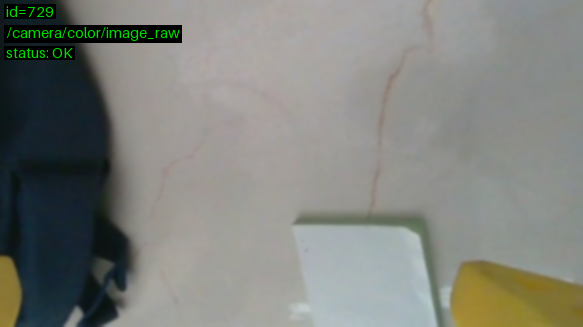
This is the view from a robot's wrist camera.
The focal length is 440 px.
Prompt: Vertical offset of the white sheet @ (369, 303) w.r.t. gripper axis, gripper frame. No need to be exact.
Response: Down 69 millimeters.

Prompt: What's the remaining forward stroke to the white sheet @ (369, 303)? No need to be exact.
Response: 54 millimeters.

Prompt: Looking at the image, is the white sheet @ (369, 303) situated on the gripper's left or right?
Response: Right.

